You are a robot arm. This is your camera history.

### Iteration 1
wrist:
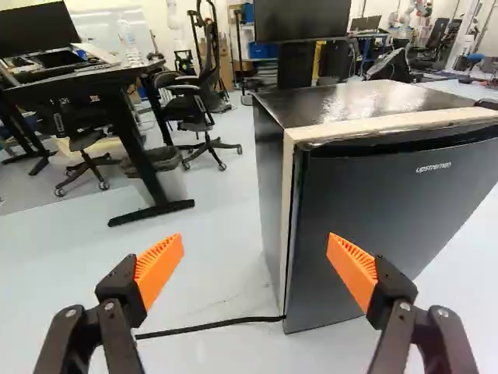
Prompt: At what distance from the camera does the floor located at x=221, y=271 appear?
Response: About 0.960 metres.

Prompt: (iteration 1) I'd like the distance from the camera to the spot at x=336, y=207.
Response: About 0.328 metres.

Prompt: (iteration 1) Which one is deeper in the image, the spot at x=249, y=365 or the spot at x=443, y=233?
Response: The spot at x=249, y=365.


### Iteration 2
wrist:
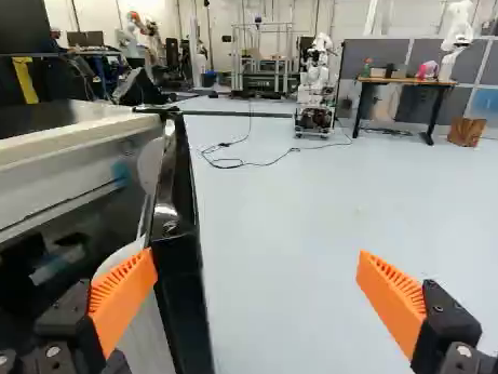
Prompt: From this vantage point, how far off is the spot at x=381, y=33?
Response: About 3.864 metres.

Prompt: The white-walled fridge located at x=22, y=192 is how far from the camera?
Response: About 0.433 metres.

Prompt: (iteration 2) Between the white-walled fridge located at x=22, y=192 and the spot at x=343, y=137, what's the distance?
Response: About 3.611 metres.

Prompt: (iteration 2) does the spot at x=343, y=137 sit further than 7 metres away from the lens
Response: No.

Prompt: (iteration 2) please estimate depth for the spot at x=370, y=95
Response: About 3.650 metres.

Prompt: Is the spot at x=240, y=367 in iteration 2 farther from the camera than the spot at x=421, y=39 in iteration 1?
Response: No.

